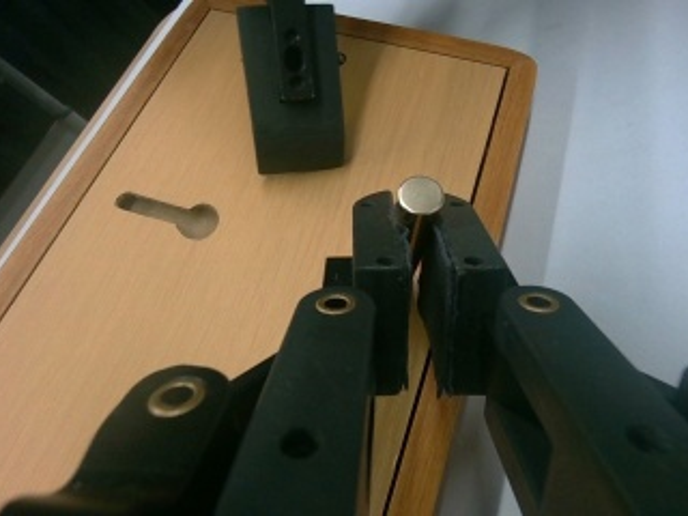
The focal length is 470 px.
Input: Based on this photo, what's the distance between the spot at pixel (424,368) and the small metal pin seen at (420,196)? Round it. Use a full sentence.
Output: The vector from the spot at pixel (424,368) to the small metal pin seen at (420,196) has a length of 4 cm.
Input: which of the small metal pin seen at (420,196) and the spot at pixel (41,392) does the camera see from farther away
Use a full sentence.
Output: For the small metal pin seen at (420,196) versus the spot at pixel (41,392), the deeper object is the spot at pixel (41,392).
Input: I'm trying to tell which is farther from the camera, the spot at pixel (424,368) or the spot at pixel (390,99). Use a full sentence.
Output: In terms of distance to the camera, between the spot at pixel (424,368) and the spot at pixel (390,99) the larger belongs to the spot at pixel (390,99).
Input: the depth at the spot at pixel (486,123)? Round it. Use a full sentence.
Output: The estimated depth of the spot at pixel (486,123) from the camera is 15 cm.
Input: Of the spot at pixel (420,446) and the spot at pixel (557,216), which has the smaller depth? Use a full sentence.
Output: Looking at the spot at pixel (420,446) and the spot at pixel (557,216), what sits nearer the lens is the spot at pixel (420,446).
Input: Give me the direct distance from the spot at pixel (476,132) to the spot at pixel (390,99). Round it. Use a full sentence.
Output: In the real scene, the spot at pixel (476,132) and the spot at pixel (390,99) are separated by 3 cm, point to point.
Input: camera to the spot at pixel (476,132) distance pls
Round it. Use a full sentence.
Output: The spot at pixel (476,132) is at a depth of 15 cm.
